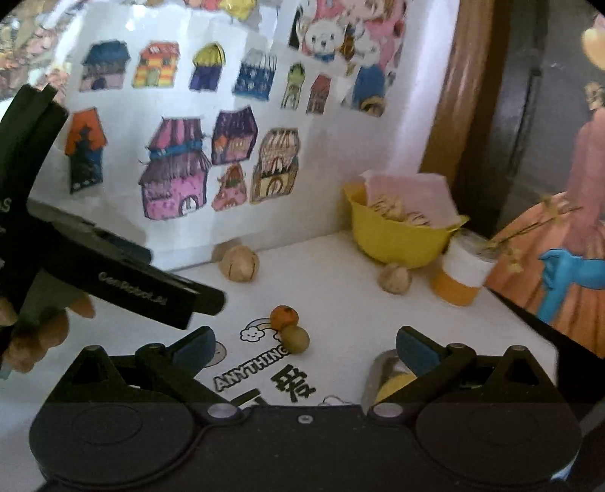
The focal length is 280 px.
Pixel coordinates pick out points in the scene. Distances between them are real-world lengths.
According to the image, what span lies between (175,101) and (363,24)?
1.036ft

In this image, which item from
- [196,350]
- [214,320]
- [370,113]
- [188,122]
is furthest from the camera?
[370,113]

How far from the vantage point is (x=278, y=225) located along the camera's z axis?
1.375ft

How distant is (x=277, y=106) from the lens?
306mm

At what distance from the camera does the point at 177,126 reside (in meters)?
0.233

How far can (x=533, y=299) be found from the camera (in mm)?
599

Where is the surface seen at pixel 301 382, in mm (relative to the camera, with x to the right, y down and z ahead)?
(-3, 109, 240)

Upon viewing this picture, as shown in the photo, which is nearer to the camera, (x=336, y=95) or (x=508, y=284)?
(x=336, y=95)

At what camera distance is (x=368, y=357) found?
28.3cm

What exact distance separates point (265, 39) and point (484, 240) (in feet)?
1.357

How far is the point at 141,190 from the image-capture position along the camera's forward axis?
0.246 metres

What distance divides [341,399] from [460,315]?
0.258 metres

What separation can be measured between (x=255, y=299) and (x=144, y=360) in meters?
0.253

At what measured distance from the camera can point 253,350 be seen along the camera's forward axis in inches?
10.26

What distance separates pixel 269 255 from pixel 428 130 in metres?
0.404

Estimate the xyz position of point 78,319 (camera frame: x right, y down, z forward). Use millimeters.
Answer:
(-234, 60, 218)

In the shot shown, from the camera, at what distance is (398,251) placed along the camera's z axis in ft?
1.373

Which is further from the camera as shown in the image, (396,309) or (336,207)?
(336,207)

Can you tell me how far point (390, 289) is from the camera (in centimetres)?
39.2

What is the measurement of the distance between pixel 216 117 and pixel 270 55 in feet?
0.335

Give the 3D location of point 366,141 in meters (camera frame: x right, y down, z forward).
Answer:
(0.110, -0.217, 0.472)

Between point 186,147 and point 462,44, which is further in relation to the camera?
point 462,44

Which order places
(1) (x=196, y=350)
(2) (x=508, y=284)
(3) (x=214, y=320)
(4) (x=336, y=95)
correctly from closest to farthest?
(1) (x=196, y=350)
(3) (x=214, y=320)
(4) (x=336, y=95)
(2) (x=508, y=284)
